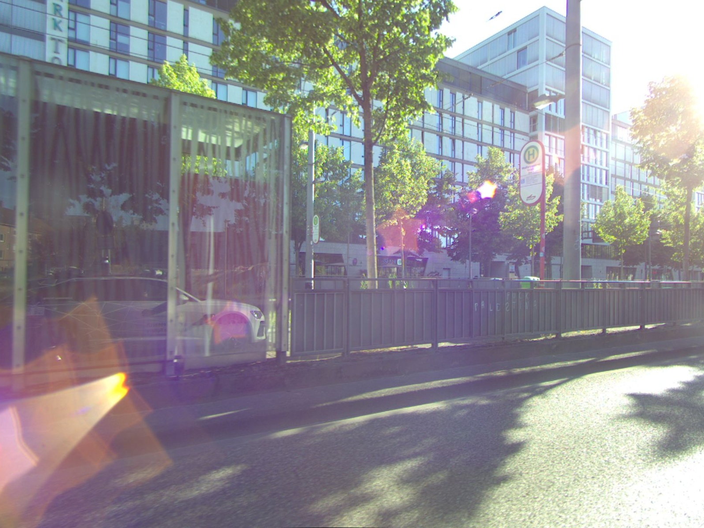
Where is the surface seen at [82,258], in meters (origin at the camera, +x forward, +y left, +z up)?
(3.90, 2.48, 0.04)

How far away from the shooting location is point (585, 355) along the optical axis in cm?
689

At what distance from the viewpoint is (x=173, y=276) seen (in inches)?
172

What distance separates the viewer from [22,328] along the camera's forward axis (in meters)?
3.63

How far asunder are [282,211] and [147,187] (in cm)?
140

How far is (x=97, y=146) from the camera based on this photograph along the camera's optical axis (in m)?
3.95

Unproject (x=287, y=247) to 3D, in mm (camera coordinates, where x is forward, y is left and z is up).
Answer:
(4786, 726, 178)

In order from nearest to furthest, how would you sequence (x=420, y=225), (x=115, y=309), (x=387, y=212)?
1. (x=115, y=309)
2. (x=387, y=212)
3. (x=420, y=225)

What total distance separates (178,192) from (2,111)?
5.00 feet

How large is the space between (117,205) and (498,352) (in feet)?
17.6

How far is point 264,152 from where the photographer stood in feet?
16.5

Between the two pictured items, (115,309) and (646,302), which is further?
(646,302)

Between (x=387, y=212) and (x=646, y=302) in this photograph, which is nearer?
(x=646, y=302)

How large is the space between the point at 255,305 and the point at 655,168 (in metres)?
10.7

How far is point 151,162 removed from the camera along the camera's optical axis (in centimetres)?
414

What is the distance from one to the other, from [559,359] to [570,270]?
2.78m

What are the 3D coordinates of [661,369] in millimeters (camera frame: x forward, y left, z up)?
(6865, -4789, -1568)

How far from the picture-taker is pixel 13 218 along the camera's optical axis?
11.5ft

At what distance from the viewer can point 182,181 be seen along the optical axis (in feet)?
14.3

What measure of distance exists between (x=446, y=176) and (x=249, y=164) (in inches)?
1277

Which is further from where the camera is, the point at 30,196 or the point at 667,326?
the point at 667,326

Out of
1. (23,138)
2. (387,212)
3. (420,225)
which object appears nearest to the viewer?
(23,138)

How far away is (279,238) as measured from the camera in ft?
15.8
